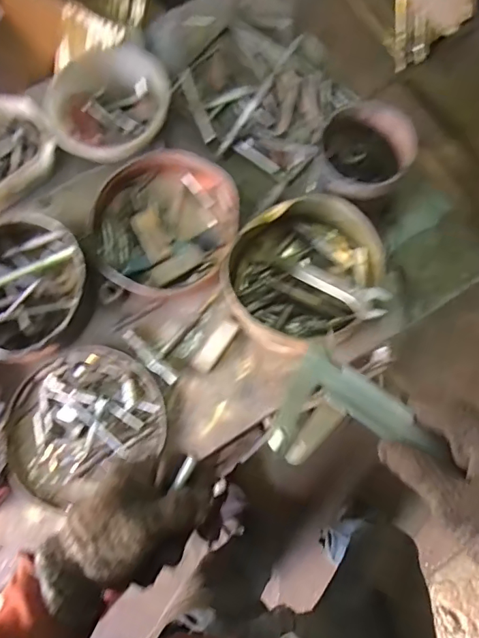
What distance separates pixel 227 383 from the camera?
0.62 metres

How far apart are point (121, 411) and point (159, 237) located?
0.24 metres

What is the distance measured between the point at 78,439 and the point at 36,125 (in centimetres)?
43.0

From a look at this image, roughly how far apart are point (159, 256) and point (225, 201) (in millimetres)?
124

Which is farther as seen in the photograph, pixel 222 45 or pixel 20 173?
pixel 222 45

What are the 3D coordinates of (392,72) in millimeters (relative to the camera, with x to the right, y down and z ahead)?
(483, -783, 1465)

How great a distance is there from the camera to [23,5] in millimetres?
1216

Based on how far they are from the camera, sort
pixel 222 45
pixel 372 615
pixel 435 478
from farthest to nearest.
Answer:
pixel 222 45 > pixel 372 615 > pixel 435 478

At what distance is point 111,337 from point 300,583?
832 mm

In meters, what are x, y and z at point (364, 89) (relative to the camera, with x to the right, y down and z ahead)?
(0.409, -0.750, 1.510)

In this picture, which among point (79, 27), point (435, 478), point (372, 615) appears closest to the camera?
point (435, 478)

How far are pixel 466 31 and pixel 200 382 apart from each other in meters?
1.38

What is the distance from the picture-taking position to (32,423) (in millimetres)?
611

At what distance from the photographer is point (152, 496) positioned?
1.288 ft

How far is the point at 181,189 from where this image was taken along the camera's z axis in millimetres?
676

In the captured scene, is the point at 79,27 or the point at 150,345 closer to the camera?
the point at 150,345

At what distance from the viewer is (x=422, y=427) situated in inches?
14.58

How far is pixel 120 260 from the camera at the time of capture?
65.7cm

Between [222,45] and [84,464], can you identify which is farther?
[222,45]

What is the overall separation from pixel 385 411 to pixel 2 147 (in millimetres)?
620

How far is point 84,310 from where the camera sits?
0.64 metres

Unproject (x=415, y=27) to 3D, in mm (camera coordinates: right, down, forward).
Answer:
(525, -872, 1378)

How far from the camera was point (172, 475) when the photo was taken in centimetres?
39.9
